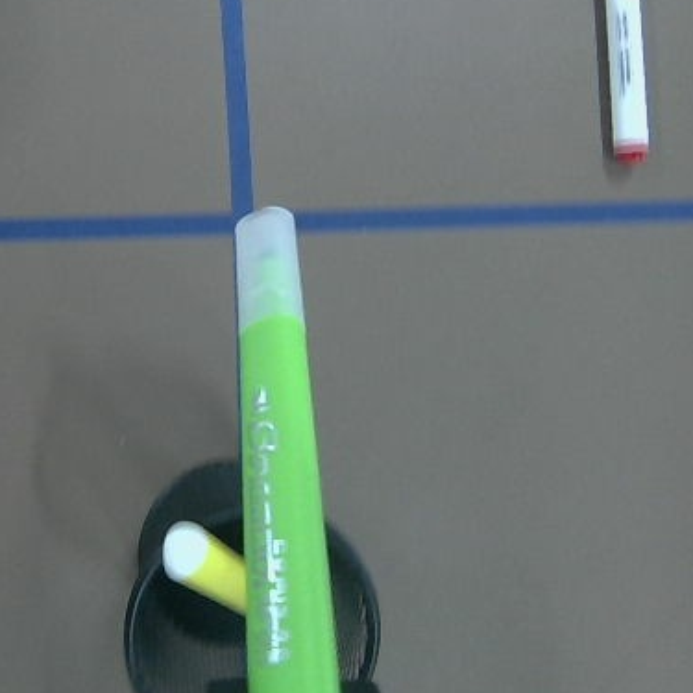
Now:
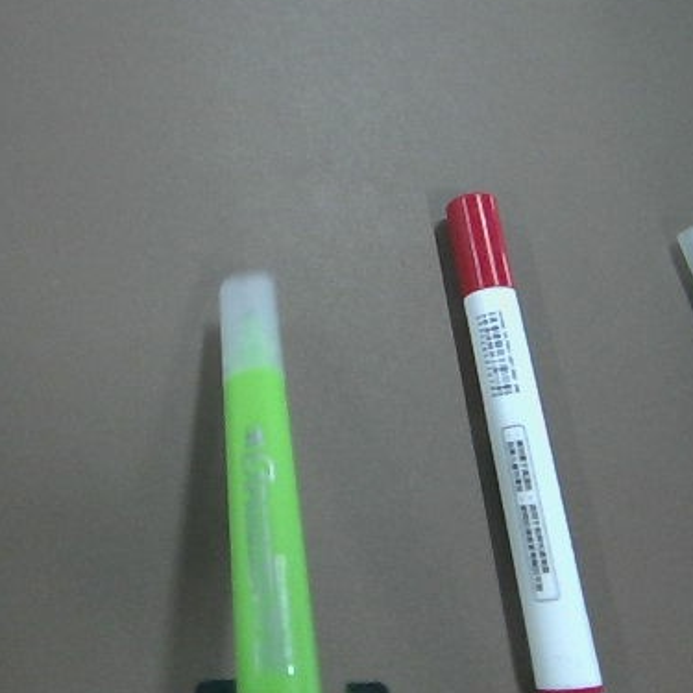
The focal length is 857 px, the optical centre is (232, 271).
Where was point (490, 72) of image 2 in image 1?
out of view
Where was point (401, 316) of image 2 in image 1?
out of view
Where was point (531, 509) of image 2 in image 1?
[625, 51]
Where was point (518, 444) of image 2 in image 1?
[623, 15]
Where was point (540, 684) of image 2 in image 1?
[614, 139]
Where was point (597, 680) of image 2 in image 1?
[646, 140]
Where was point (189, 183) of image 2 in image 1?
out of view
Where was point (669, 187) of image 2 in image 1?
out of view
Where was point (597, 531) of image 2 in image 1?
[656, 68]
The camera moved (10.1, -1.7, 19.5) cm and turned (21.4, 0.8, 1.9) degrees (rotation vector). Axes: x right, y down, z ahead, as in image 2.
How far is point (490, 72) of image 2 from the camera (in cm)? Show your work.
Same point in image 1: out of view, so can't triangulate
Depth ≈ 29.4 cm
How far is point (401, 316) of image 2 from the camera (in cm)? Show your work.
Same point in image 1: out of view, so can't triangulate
Depth ≈ 25.5 cm
